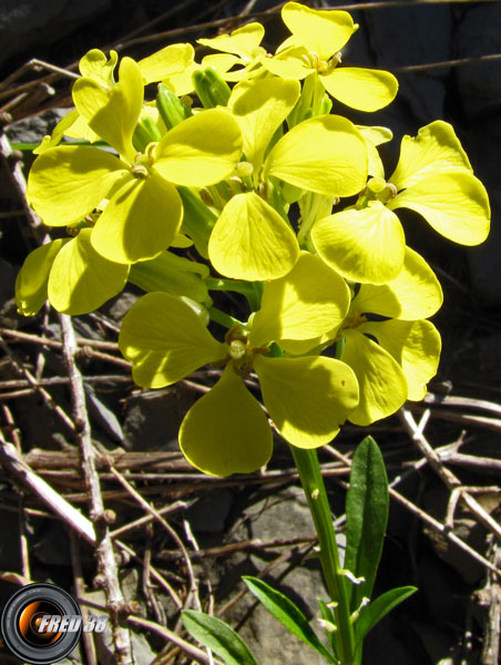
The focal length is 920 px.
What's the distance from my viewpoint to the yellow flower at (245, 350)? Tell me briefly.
Roughly 8.5 centimetres.

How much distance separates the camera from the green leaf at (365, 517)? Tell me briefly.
Looks like 10.4 centimetres.

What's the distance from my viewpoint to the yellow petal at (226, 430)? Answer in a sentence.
That's 8.4 centimetres.

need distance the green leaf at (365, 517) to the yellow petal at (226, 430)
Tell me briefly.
Roughly 2.8 centimetres in a straight line.

